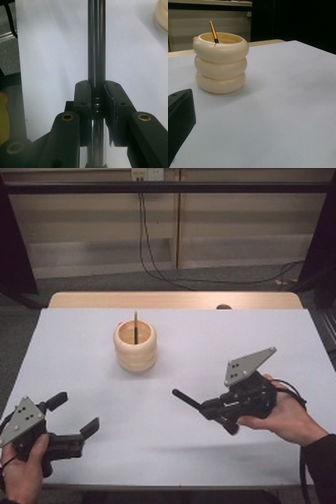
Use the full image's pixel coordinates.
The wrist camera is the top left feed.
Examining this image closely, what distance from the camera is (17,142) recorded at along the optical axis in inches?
2.28

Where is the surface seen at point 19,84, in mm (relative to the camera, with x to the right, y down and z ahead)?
(-179, 1, 419)

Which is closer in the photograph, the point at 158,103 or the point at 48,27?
the point at 158,103

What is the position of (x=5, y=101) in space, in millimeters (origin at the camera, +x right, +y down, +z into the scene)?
(-185, 42, 359)

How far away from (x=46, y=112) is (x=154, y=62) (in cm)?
19.0

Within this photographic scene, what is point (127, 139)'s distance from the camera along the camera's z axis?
7.2 cm

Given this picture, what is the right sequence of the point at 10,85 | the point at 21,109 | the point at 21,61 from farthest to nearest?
the point at 10,85 > the point at 21,109 > the point at 21,61

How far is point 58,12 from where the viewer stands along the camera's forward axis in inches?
13.05

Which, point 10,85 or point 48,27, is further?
point 10,85

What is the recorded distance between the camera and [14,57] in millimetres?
1173

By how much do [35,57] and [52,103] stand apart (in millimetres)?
99

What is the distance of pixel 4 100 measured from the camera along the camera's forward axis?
0.362m

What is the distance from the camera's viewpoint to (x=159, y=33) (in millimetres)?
274

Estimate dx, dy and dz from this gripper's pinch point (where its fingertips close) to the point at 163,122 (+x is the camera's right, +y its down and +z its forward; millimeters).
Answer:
(98, 46, 92)

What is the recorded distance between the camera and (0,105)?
0.342m

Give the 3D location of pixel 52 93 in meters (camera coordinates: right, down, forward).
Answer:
(-0.050, 0.015, 0.242)

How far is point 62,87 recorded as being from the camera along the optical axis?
0.246 metres

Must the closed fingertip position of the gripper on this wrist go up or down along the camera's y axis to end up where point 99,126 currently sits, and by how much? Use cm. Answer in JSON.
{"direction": "down", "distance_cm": 1.8}

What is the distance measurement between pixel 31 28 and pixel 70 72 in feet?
0.469

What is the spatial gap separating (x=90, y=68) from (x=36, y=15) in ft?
1.014

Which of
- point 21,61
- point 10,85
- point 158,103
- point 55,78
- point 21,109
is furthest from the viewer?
point 10,85

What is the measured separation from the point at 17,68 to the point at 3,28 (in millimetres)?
445

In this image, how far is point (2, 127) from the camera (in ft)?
1.006

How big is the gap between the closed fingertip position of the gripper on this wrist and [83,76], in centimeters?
13.9

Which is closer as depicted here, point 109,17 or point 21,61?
point 21,61

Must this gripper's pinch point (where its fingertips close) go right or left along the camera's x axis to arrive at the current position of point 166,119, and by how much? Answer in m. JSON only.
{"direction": "right", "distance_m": 0.103}

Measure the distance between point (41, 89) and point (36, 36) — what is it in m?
0.123
